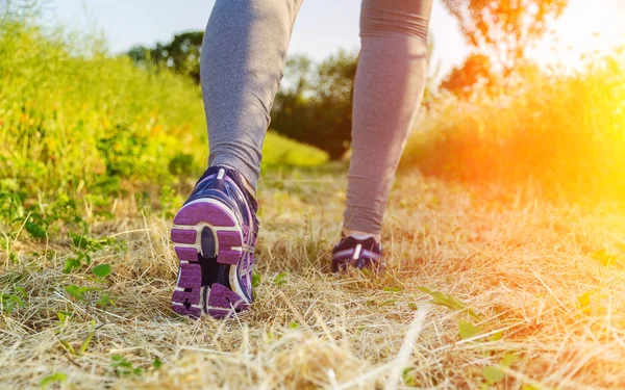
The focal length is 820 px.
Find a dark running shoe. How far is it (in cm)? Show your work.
Location: (215, 247)
Edge pixels: (208, 314), (224, 166)
Span in pixels = √((224 − 208)² + (314 − 166)²) = 149 px
Actual span ≈ 19.0 cm
Depth = focal length × actual span ÷ span in pixels = 820 × 19.0 ÷ 149 = 104.6 cm
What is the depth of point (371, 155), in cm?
129.8
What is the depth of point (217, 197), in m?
1.02
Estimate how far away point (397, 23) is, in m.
1.27
